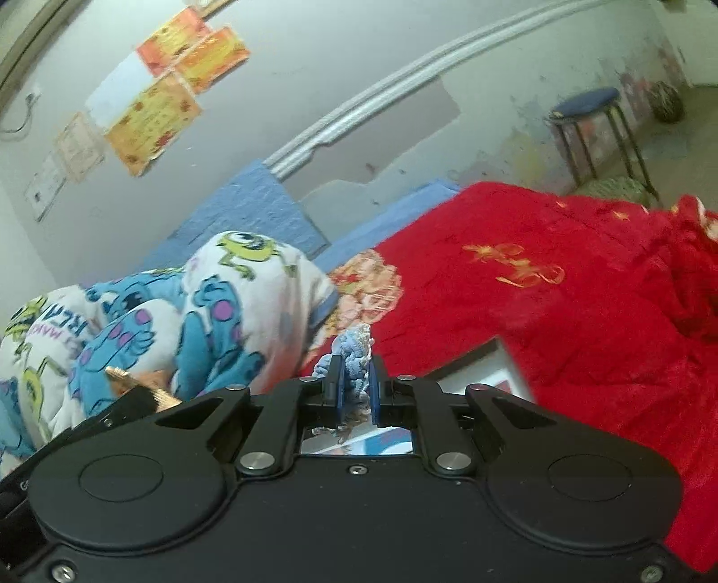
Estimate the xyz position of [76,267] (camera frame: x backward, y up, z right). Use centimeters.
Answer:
(-110.9, 6.4, -125.9)

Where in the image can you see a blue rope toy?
(355,354)

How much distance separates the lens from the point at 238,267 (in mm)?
535

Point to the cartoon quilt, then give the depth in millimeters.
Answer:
[171, 314], 551 millimeters

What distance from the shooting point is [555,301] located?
0.30 metres

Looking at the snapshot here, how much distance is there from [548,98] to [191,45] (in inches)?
58.50

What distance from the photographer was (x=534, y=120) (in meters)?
1.16

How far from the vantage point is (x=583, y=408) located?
20.0 centimetres

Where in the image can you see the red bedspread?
(561, 323)

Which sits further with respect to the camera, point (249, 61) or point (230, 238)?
point (249, 61)

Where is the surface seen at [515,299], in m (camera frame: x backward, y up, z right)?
(-0.343, -0.020, 0.176)

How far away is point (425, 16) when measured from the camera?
99.0 cm

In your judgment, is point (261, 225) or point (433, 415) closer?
point (433, 415)

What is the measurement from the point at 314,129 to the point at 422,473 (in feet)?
3.96

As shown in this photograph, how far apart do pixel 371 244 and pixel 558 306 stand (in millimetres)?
594

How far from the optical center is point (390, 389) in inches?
3.90

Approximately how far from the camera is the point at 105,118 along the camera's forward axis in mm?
936

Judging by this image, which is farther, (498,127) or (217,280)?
(498,127)

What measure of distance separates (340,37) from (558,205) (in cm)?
101.8

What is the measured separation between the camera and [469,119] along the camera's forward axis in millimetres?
1140
